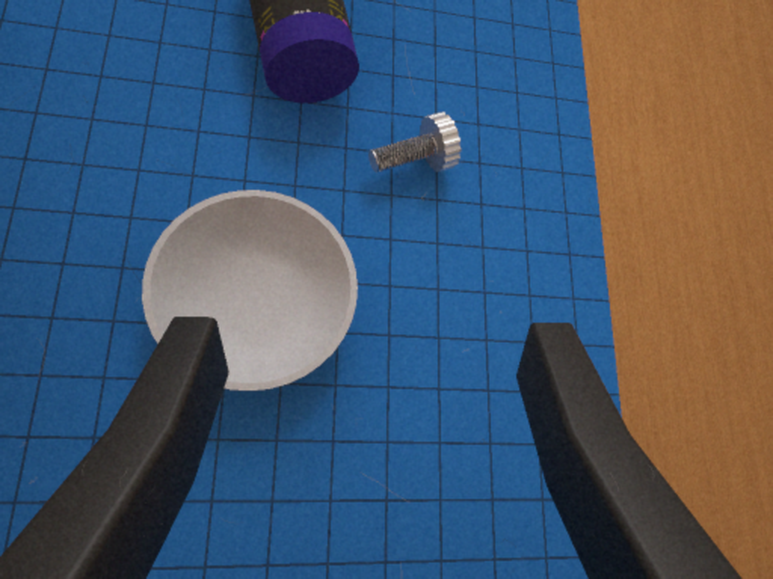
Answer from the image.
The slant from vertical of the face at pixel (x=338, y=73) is 0°.
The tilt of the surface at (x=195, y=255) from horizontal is 47°.
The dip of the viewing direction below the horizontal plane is 71°.
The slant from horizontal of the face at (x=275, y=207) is 61°.
